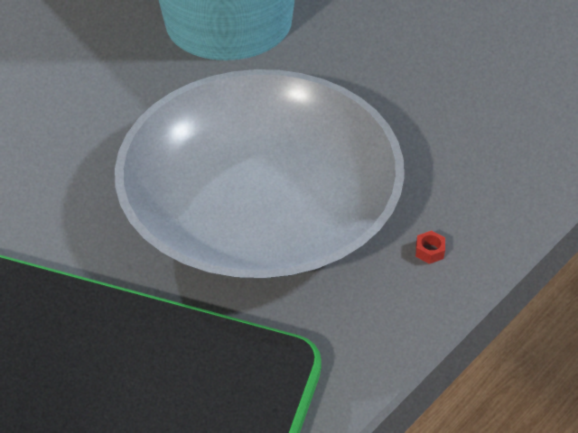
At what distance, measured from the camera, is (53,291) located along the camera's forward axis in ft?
1.03

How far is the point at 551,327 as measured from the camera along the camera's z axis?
1248mm

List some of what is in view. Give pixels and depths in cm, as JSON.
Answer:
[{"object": "nut", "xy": [433, 241], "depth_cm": 33.6}]

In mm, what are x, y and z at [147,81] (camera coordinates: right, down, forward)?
(-57, -55, 395)

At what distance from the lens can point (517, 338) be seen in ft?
4.06

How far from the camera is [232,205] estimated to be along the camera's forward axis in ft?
1.13

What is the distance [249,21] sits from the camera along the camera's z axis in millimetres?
388

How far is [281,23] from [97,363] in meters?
0.17

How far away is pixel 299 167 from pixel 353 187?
23mm

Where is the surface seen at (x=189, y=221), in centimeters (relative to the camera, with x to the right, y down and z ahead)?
(-3.5, 0.2, 33.9)

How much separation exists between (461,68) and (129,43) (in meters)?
0.14

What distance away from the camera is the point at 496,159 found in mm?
365

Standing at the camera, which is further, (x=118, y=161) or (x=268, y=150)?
(x=268, y=150)

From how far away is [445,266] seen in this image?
33.1cm

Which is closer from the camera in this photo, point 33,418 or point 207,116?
point 33,418

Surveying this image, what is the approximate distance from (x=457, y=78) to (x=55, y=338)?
19.4cm

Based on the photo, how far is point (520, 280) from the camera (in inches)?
12.99

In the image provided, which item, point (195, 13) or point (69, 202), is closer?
point (69, 202)
